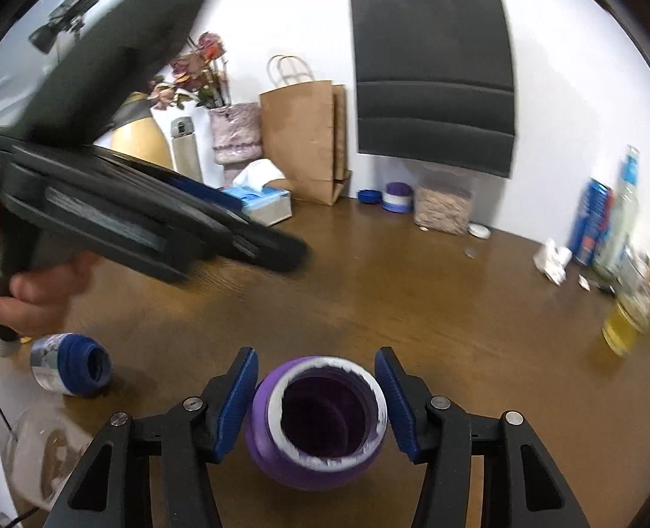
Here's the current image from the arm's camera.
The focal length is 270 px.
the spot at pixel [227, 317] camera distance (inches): 10.4
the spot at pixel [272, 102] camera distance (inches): 20.1
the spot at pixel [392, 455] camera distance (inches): 5.5
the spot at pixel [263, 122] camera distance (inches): 21.8
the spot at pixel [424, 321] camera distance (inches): 9.8
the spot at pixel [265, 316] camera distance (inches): 10.5
